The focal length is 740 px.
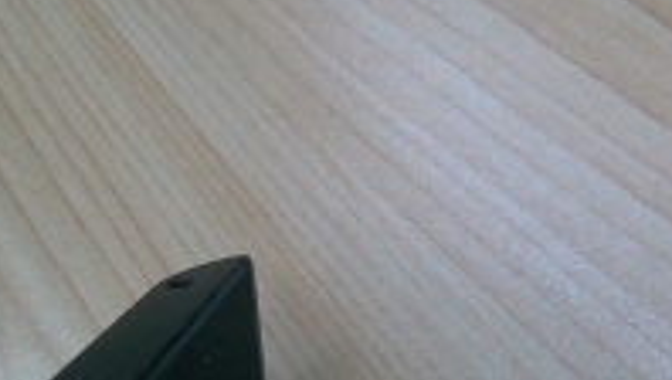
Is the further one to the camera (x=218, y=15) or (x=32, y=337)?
(x=218, y=15)

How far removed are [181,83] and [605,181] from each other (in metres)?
0.08

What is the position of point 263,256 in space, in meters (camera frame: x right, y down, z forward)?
(-0.011, 0.010, 0.118)

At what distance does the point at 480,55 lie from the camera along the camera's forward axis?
0.437 ft

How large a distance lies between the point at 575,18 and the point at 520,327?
0.208 ft

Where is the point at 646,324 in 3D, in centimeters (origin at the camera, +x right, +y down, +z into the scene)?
(4.5, 1.9, 10.1)

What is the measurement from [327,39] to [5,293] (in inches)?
2.67

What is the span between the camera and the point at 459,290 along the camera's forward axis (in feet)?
0.36

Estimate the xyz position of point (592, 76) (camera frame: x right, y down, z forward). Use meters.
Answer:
(0.045, -0.020, 0.127)

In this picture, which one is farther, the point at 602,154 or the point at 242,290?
the point at 602,154

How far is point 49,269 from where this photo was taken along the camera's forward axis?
0.403 feet

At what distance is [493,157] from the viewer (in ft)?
0.40

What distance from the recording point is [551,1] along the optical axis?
138 millimetres

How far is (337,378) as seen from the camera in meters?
0.10

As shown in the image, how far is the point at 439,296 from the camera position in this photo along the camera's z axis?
10.9cm

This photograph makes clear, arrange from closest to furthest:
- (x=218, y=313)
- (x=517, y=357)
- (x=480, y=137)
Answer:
(x=218, y=313) → (x=517, y=357) → (x=480, y=137)

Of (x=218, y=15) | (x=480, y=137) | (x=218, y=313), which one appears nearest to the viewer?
(x=218, y=313)

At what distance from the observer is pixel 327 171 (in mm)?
125

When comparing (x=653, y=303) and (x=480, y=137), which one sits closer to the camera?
(x=653, y=303)

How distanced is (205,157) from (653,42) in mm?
82

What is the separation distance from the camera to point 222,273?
87mm

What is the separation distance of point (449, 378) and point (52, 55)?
0.312ft

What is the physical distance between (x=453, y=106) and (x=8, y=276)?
0.07m
